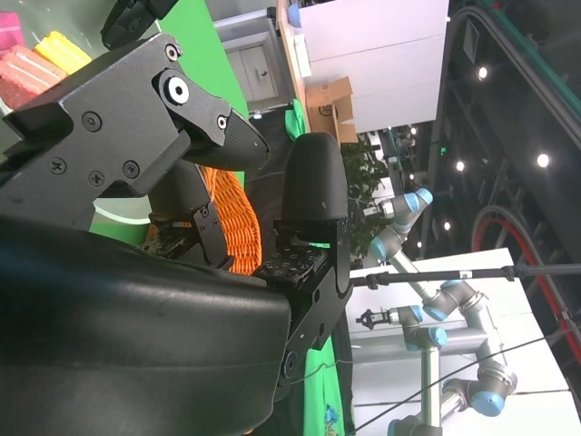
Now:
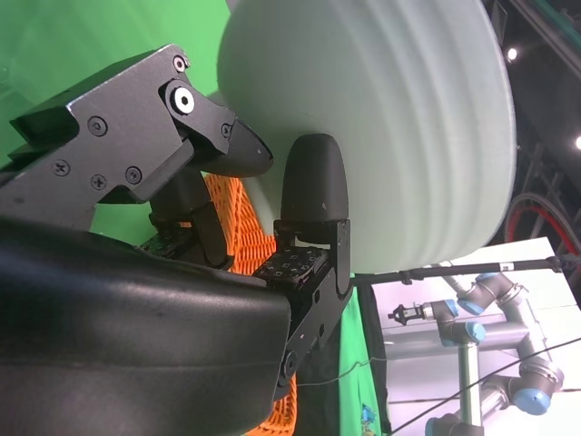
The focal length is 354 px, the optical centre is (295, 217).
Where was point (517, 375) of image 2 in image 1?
[476, 379]
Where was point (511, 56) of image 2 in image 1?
[482, 75]
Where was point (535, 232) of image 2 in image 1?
[499, 243]
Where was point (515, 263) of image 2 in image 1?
[473, 272]
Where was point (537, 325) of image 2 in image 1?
[496, 331]
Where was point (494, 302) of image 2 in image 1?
[456, 309]
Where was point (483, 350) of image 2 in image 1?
[444, 354]
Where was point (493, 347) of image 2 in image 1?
[454, 352]
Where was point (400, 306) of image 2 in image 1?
[368, 311]
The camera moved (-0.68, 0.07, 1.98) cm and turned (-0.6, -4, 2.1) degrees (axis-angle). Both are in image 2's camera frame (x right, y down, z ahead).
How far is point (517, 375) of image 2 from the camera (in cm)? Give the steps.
Match in image 1: (476, 379)
Lens distortion: small
With the camera's turn undone = (476, 379) rotated by (0.6, 4, -2.1) degrees = (513, 373)
Shift in x = 513 - 517 = -4 px, too small to triangulate
Depth: about 147.4 cm
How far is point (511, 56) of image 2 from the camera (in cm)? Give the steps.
Match in image 1: (482, 75)
Lens distortion: small
With the camera's turn undone = (482, 75) rotated by (0.6, 4, -2.1) degrees = (510, 57)
Shift in x = 510 - 511 = -1 px, too small to triangulate
Depth: about 408.1 cm
